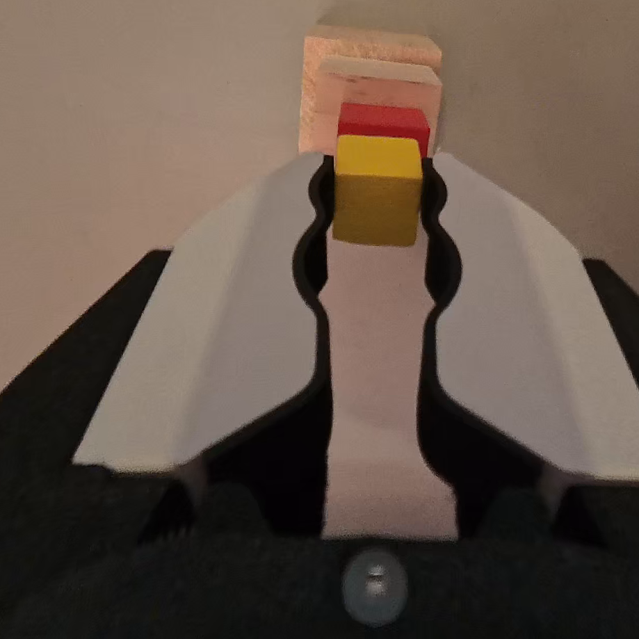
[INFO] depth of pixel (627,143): 9.6 in
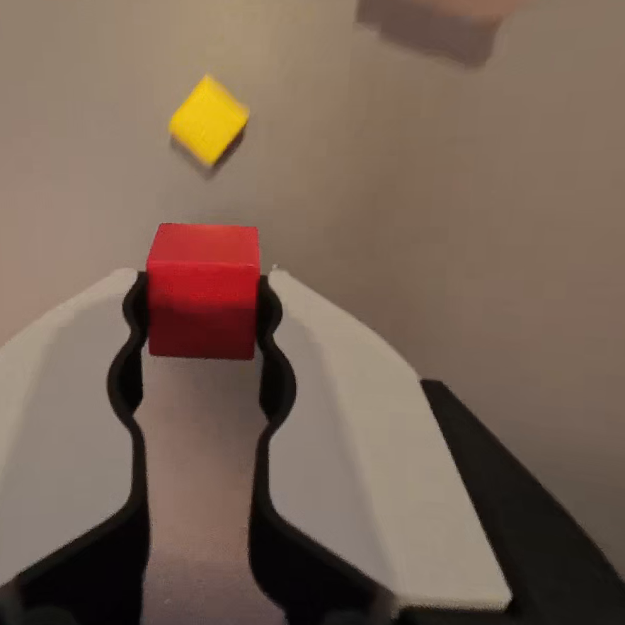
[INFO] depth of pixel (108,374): 3.5 in
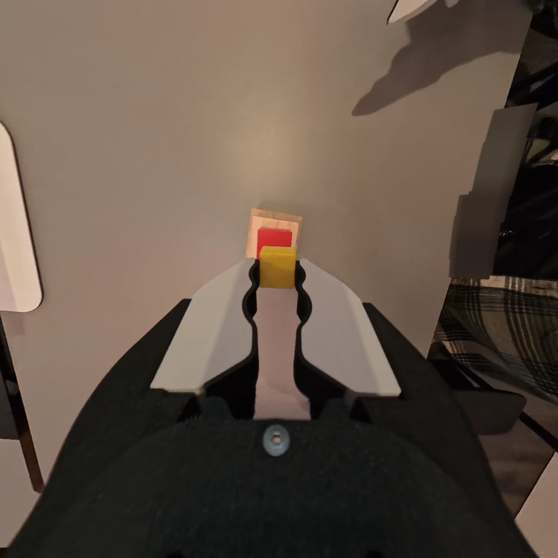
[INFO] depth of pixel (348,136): 10.0 in
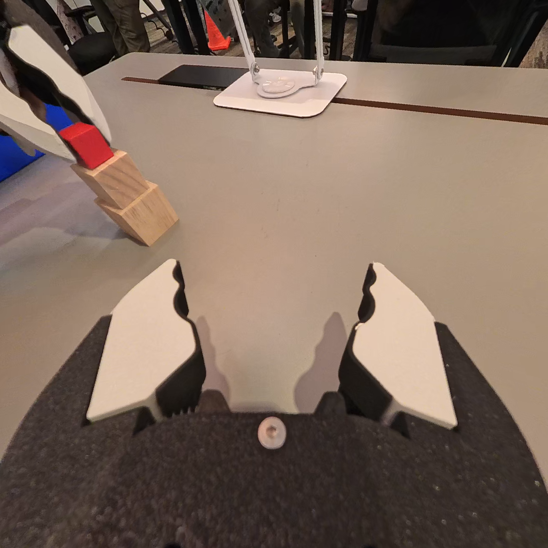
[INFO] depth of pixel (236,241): 10.2 in
